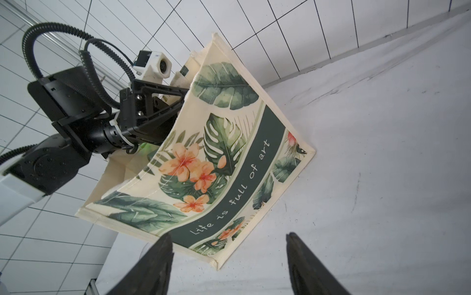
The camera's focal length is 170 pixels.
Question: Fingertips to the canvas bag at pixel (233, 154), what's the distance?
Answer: 14.6 cm.

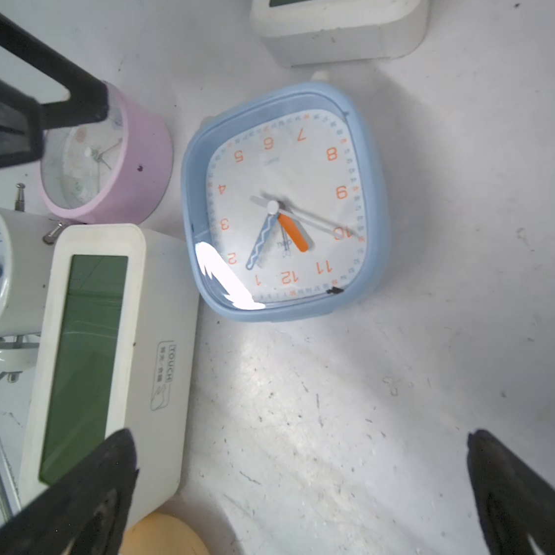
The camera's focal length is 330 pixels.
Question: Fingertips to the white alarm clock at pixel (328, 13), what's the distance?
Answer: 17.5 cm.

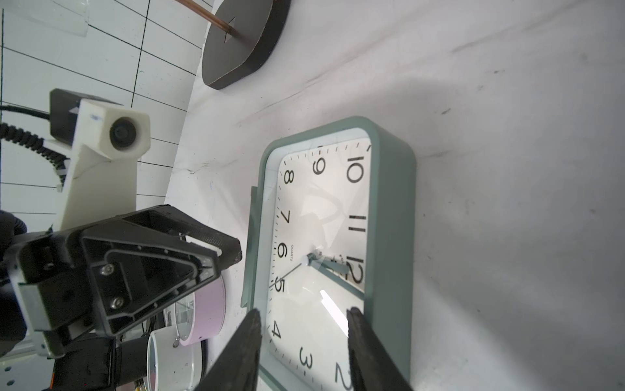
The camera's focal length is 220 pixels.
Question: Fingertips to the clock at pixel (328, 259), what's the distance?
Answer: 3.5 cm.

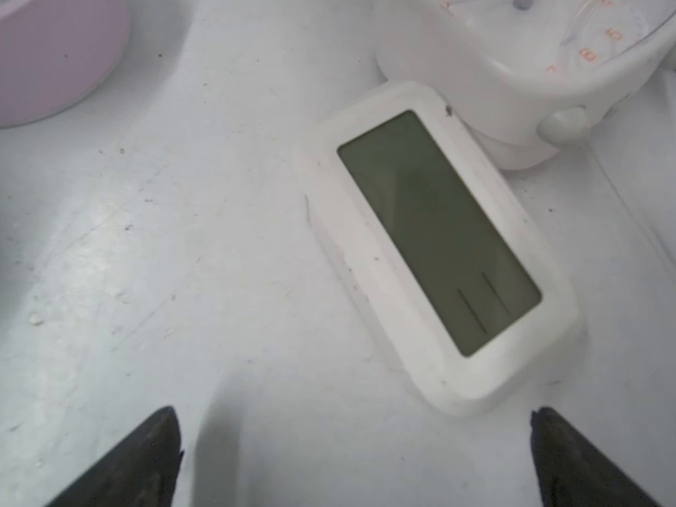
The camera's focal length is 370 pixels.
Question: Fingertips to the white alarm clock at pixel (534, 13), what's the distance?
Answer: 13.7 cm.

